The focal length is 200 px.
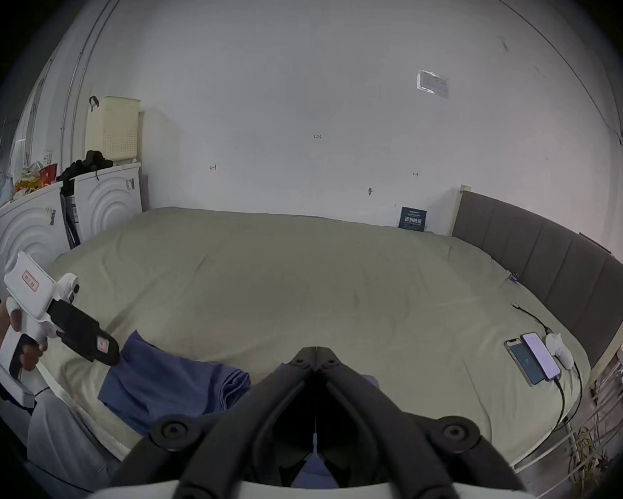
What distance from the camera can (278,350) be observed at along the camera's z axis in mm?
305

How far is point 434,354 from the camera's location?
11.97 inches

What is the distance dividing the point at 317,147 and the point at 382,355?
1081 mm

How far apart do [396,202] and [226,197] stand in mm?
1061

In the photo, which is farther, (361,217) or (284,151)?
(361,217)

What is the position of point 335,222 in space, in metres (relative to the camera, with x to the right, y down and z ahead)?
(0.128, -0.144, 1.073)

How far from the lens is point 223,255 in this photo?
586mm

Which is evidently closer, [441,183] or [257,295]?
[257,295]

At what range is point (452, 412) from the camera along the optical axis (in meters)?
0.192

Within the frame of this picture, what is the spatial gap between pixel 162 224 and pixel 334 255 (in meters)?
0.855

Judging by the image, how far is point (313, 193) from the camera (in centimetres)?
117.0

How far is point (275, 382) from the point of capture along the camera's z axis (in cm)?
7.2

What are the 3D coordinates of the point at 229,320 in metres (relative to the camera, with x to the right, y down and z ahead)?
(-0.158, 0.133, 0.351)

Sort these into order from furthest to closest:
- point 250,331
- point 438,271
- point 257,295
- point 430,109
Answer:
point 430,109 > point 438,271 > point 257,295 > point 250,331

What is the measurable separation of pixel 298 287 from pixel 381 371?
0.881 ft

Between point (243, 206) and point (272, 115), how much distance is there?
22.99 inches

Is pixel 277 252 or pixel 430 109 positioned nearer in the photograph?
pixel 277 252

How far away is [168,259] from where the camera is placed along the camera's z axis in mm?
527

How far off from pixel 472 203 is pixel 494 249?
0.341m

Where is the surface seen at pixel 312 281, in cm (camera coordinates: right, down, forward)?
(0.1, 8.0, 50.6)

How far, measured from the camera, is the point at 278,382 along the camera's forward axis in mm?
71

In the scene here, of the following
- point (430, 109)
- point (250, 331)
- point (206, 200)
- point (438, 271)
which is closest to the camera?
point (250, 331)

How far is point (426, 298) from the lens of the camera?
45.9 cm
